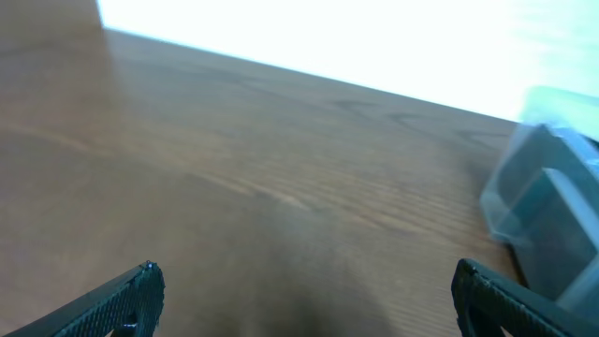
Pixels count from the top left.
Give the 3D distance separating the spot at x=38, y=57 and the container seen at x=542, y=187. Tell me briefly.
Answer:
The spot at x=38, y=57 and the container seen at x=542, y=187 are 682 mm apart.
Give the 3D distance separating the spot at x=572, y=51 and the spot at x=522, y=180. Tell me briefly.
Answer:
The spot at x=572, y=51 and the spot at x=522, y=180 are 353 mm apart.
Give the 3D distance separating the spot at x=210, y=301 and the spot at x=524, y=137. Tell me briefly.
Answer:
The spot at x=210, y=301 and the spot at x=524, y=137 are 311 mm apart.
